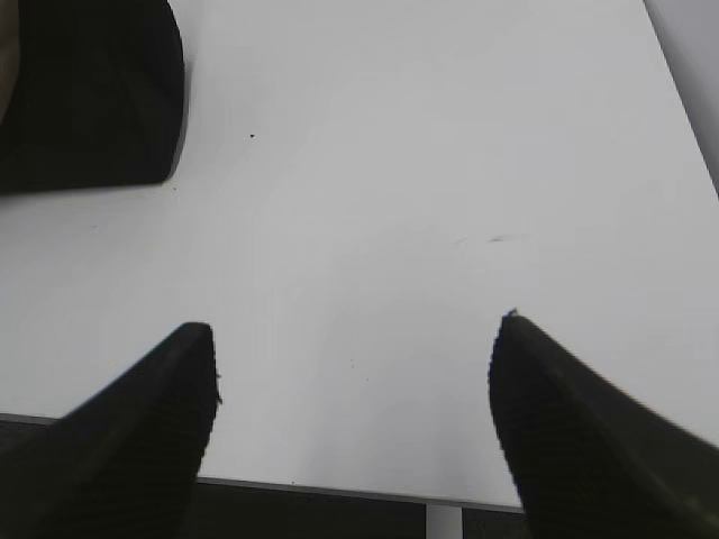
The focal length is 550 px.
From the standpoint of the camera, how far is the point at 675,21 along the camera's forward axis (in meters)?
0.53

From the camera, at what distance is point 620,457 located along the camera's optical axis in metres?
0.07

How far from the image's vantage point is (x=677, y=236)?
40.4 centimetres

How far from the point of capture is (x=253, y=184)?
0.42 meters

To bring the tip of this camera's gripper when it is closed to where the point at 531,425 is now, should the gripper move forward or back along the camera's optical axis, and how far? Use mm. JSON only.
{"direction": "back", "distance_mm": 21}

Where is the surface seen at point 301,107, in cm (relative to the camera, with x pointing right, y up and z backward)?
(-5.1, 11.9, -46.2)

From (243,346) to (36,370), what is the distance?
0.12 m

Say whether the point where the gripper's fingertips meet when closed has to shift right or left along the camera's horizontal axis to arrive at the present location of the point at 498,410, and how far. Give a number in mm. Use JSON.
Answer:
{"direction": "right", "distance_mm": 30}

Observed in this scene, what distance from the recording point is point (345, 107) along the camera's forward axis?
1.520 feet

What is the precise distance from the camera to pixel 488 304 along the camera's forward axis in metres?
0.37

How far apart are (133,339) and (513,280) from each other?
0.835 feet

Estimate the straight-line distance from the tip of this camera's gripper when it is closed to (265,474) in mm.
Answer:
223

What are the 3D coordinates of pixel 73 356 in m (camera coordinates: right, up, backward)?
(-0.179, -0.067, -0.345)

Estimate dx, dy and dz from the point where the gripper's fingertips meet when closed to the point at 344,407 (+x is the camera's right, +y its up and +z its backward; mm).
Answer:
(-9, -70, -212)

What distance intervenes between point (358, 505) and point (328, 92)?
0.32 meters

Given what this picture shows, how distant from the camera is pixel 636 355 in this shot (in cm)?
35.6

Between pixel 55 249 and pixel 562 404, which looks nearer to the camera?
pixel 562 404

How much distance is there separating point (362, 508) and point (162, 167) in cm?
28.1

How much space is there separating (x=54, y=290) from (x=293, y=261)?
15.8 cm

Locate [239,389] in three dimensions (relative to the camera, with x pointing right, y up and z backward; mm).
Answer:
(-74, -85, -337)

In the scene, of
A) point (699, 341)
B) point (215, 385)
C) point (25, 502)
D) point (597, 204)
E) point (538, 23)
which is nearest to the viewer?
point (25, 502)

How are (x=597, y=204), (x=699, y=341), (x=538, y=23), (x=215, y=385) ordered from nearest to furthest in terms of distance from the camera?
1. (x=215, y=385)
2. (x=699, y=341)
3. (x=597, y=204)
4. (x=538, y=23)

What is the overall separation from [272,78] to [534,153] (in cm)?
23.0

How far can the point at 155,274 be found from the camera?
377 mm

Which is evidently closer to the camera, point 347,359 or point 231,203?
point 347,359

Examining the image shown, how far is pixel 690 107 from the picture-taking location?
0.49 m

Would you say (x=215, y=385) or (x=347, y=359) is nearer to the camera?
(x=215, y=385)
